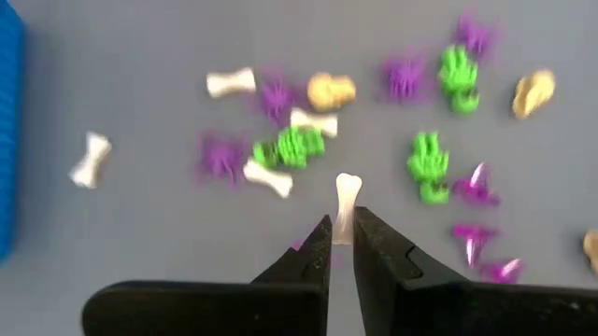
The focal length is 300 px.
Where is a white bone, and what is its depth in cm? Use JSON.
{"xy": [348, 202], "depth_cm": 10.3}
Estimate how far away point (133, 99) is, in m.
0.157
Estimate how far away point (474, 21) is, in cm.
17.6
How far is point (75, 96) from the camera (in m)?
0.155
